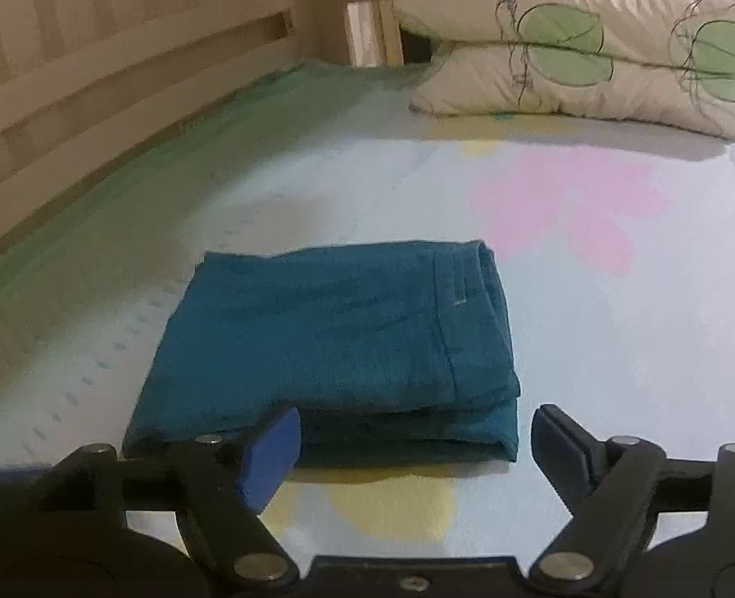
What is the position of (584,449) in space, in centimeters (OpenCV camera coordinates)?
(4.3, 3.0, 9.4)

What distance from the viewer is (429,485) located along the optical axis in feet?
1.010

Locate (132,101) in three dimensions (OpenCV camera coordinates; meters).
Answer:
(-0.481, -0.395, 0.921)

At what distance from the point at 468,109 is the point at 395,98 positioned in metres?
0.223

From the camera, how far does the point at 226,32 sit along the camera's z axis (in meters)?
1.094

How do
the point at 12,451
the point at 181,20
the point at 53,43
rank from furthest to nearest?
1. the point at 181,20
2. the point at 53,43
3. the point at 12,451

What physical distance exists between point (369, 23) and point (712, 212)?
1.103 metres

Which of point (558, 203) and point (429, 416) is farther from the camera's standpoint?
point (558, 203)

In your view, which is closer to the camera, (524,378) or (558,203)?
(524,378)

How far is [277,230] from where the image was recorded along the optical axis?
0.630 metres

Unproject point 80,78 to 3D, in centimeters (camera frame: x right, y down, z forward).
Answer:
(-53.9, -40.3, 79.2)

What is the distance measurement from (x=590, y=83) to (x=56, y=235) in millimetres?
907

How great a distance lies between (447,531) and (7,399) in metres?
0.474

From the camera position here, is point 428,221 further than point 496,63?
No

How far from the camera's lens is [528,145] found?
709 mm

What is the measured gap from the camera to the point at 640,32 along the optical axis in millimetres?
593

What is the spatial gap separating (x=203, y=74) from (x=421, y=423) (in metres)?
1.010

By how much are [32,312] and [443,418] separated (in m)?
0.580

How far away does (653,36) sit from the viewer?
585 millimetres

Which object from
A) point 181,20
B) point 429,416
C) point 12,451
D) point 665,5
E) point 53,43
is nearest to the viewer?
point 429,416

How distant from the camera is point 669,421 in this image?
304mm

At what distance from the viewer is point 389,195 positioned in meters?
0.654

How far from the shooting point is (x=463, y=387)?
1.039ft
